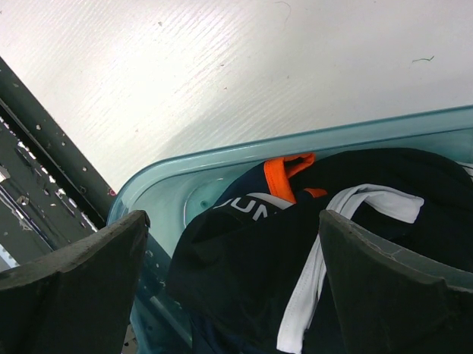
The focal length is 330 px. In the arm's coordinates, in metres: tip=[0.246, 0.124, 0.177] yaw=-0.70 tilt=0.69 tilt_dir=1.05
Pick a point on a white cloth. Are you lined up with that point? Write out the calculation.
White cloth: at (398, 205)
Spot straight below the gripper: (257, 166)
Offset right in the picture ~ 0.103 m
Offset up in the picture ~ -0.017 m
Picture right, in the arm's axes = (cos(yaw), sin(yaw)) = (cos(-0.70), sin(-0.70)) = (0.765, -0.644)
Picture up, in the arm's axes = (-sin(yaw), cos(yaw)) = (0.644, 0.765)
Move = offset right * picture right + offset up * picture up = 0.103 * (0.765, -0.644) + (-0.017) * (0.644, 0.765) = (0.068, -0.079) m
Target = tip + move = (0.246, 0.124) + (0.068, -0.079) = (0.314, 0.045) m
Distance to move = sqrt(0.068**2 + (-0.079)**2) = 0.104 m
Lined up (within 0.02 m)? 0.104 >= 0.02, so no
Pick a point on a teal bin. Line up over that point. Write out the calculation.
Teal bin: at (461, 128)
Spot straight below the gripper: (257, 166)
Offset right in the picture ~ 0.131 m
Offset up in the picture ~ 0.037 m
Picture right, in the arm's axes = (cos(yaw), sin(yaw)) = (cos(-0.70), sin(-0.70)) = (0.765, -0.644)
Picture up, in the arm's axes = (-sin(yaw), cos(yaw)) = (0.644, 0.765)
Move = offset right * picture right + offset up * picture up = 0.131 * (0.765, -0.644) + 0.037 * (0.644, 0.765) = (0.124, -0.056) m
Target = tip + move = (0.246, 0.124) + (0.124, -0.056) = (0.370, 0.068) m
Distance to move = sqrt(0.124**2 + (-0.056)**2) = 0.136 m
Lined up to begin with (within 0.02 m)? 0.136 >= 0.02, so no
